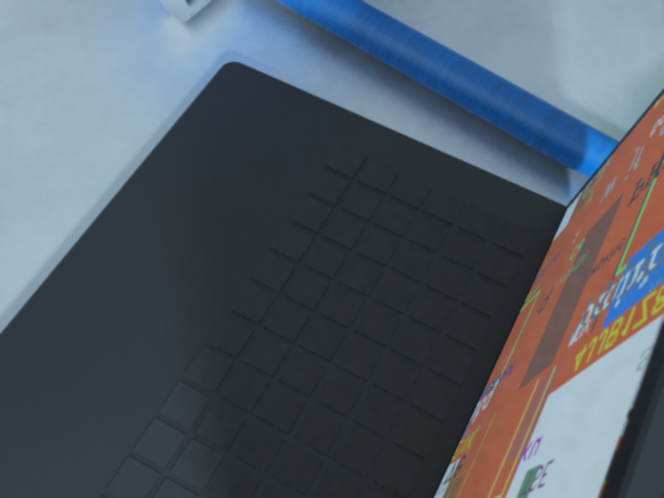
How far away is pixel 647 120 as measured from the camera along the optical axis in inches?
12.00

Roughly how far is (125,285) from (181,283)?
0.026m

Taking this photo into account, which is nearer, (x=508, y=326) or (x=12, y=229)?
(x=508, y=326)

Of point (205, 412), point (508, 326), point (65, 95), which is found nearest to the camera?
point (205, 412)

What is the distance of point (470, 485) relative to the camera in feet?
0.856

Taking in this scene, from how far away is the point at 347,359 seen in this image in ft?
1.150

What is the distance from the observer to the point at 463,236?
1.262ft

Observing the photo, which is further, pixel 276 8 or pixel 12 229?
pixel 276 8

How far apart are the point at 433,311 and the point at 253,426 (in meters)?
0.099

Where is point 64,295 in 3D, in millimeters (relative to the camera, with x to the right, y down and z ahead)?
(-127, 22, 363)

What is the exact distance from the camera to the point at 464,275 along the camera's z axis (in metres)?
0.374

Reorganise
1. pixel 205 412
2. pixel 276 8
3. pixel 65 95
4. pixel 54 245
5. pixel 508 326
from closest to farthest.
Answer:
pixel 205 412 → pixel 508 326 → pixel 54 245 → pixel 65 95 → pixel 276 8

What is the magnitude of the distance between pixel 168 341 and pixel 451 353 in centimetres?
13.0

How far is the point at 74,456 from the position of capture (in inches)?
12.85

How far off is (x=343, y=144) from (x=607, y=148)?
138mm

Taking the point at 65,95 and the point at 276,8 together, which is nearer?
the point at 65,95

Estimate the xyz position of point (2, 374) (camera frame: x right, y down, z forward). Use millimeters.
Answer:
(-147, 56, 343)

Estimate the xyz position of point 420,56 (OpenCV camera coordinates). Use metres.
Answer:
(0.049, -0.108, 0.430)

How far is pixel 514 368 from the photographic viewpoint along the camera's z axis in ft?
0.974

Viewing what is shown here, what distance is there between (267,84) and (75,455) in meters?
0.221

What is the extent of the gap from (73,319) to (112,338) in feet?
0.070

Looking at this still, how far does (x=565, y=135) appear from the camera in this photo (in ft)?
1.329

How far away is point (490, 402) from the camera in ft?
1.008
